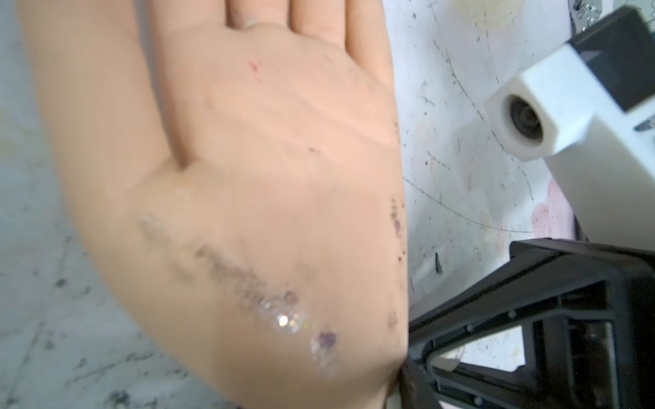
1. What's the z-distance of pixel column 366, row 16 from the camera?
4.0 inches
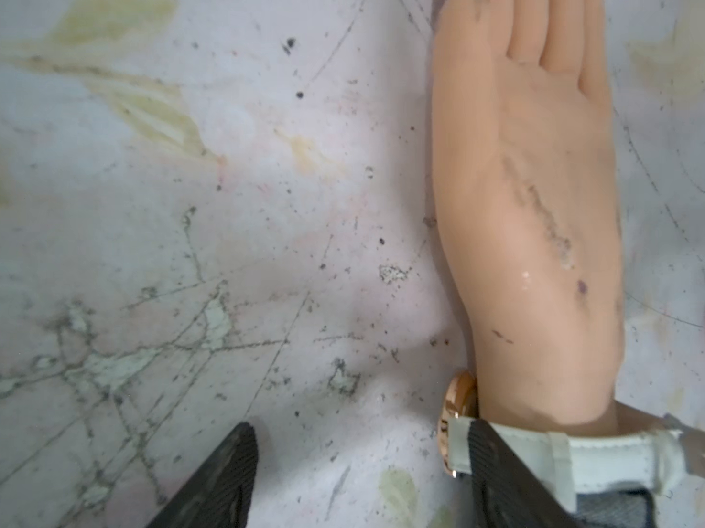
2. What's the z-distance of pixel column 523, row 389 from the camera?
4.1 inches
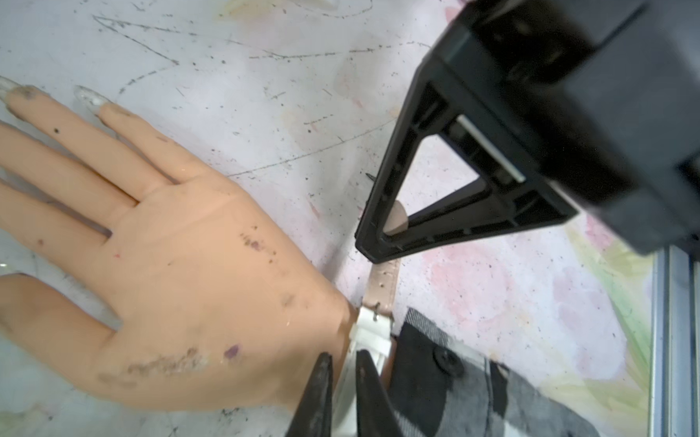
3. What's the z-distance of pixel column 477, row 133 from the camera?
3.0 inches
